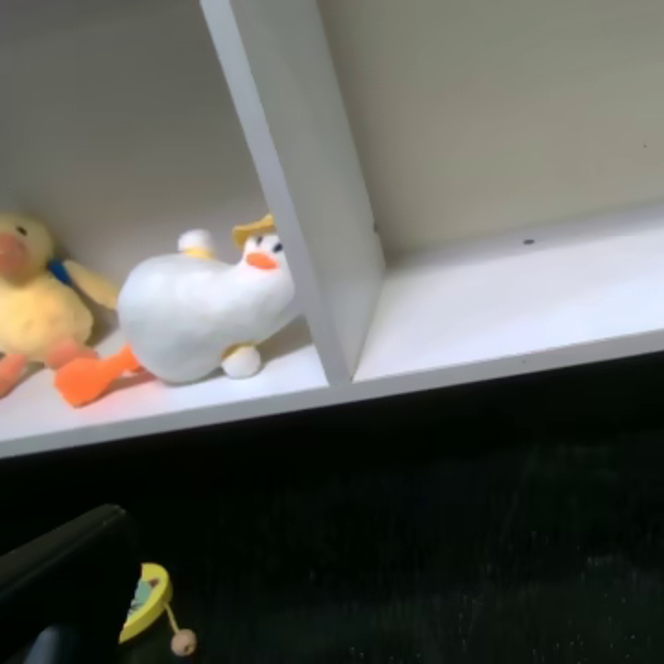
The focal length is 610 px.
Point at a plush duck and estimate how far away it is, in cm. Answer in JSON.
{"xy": [35, 312], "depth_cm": 42.0}
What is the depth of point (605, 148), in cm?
45.4
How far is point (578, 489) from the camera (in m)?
0.337
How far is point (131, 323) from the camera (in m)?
0.343
